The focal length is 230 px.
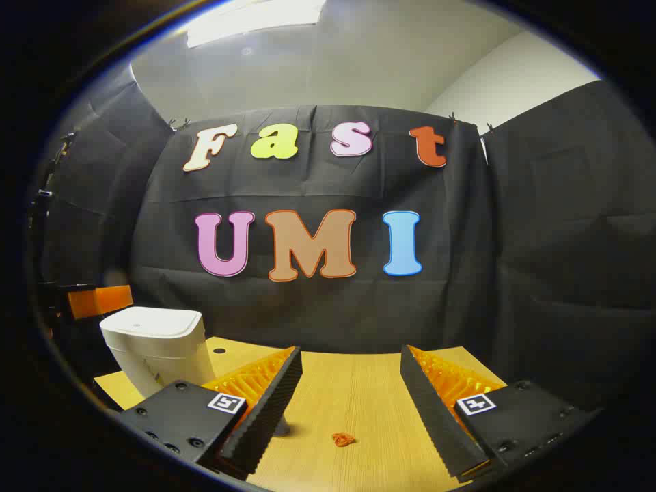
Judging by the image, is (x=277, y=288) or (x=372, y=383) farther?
(x=277, y=288)

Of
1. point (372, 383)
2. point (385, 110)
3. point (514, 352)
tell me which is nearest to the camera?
point (372, 383)

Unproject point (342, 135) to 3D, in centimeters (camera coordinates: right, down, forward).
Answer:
(5.2, -55.3, 88.5)

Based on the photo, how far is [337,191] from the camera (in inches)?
33.82

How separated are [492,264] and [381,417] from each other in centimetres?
82.7

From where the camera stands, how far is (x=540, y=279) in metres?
0.580

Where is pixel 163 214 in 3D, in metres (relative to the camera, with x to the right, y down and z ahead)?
(-0.776, -0.191, 0.841)

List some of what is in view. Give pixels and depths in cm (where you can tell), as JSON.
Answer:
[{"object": "wooden desktop", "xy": [355, 396], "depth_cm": 43.7}, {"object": "crumpled paper", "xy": [343, 439]}]

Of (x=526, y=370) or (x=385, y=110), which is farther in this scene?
(x=385, y=110)

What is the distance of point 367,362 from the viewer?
63.9cm

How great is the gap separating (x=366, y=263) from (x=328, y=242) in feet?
0.555

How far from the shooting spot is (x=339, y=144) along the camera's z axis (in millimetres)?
882

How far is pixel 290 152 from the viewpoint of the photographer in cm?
90.5

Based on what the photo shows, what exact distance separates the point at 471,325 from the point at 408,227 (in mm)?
554

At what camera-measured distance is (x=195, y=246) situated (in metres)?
0.878

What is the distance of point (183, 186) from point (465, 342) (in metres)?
1.517

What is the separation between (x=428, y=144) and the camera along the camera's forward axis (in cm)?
86.5

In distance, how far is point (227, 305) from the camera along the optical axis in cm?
86.4
